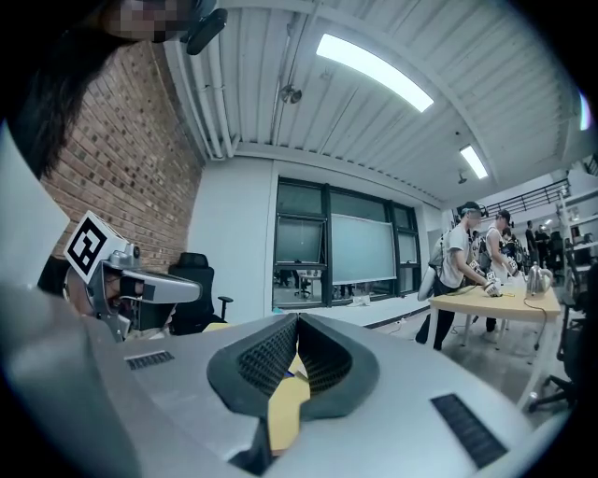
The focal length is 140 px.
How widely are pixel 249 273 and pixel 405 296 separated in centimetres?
314.1

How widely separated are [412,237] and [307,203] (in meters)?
2.858

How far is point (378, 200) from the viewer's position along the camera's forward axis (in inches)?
115.37

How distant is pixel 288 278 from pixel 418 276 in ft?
10.708

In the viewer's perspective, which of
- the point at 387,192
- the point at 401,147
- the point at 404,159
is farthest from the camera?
the point at 387,192

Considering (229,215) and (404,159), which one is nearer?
(229,215)

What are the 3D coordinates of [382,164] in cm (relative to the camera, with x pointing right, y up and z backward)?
(158.2, 148.4, -222.7)

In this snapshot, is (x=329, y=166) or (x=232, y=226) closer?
(x=232, y=226)

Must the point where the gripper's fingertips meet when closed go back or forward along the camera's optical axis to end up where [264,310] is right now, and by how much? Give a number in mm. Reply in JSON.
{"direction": "forward", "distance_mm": 1575}

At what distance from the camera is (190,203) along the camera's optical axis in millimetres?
1517

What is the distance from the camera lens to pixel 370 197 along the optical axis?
9.391ft

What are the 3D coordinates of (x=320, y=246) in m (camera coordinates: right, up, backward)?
(0.386, -0.048, -2.427)

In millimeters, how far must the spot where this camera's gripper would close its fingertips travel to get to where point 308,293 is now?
2279

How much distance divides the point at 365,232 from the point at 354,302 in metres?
1.361

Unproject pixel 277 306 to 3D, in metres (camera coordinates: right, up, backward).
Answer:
(-0.329, -0.964, -2.025)

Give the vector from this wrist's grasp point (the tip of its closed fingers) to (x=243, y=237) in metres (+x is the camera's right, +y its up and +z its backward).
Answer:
(-0.709, 0.127, -1.649)

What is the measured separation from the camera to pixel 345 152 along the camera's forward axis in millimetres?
2061

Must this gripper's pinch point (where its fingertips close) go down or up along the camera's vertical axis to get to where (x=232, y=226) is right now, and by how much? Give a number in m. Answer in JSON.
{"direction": "up", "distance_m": 0.274}

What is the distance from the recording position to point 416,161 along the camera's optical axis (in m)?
1.932

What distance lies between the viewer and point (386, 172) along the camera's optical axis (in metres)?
2.422

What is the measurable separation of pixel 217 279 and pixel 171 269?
557 millimetres

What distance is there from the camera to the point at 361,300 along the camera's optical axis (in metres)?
2.296

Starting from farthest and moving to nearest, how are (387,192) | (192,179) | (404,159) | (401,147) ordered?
(387,192) > (404,159) > (401,147) > (192,179)

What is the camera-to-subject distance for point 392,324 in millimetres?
2024

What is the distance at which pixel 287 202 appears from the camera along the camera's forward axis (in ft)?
7.955

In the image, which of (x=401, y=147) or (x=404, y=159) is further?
(x=404, y=159)

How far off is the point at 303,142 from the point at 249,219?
1.452 meters
